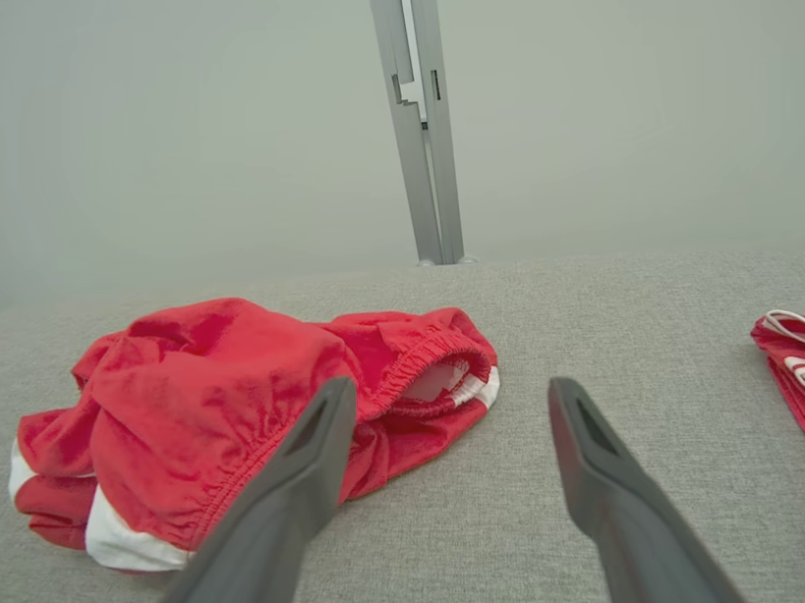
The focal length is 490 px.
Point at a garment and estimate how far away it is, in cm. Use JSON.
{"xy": [135, 463], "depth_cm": 20.1}
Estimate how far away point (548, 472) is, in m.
0.240
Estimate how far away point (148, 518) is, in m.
0.195
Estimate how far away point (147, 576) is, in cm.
22.7
